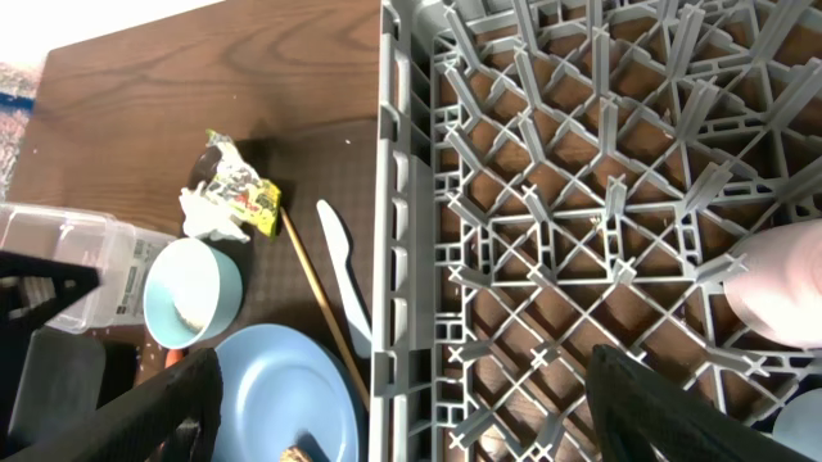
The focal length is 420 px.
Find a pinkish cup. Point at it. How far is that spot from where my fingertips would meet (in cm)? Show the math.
Where the fingertips would meet: at (406, 381), depth ≈ 9.5 cm
Pinkish cup: at (784, 282), depth ≈ 20.3 cm
Ahead = object depth - fingertip depth = 20.3 - 9.5 = 10.8 cm
Right of the fingertips ≈ 18.6 cm
Down from the fingertips ≈ -0.8 cm
Distance = sqrt(ahead^2 + right^2 + down^2) = sqrt(10.8^2 + 18.6^2 + (-0.8)^2) = 21.5 cm
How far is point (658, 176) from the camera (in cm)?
31.0
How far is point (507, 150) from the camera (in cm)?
37.6
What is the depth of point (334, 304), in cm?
42.0
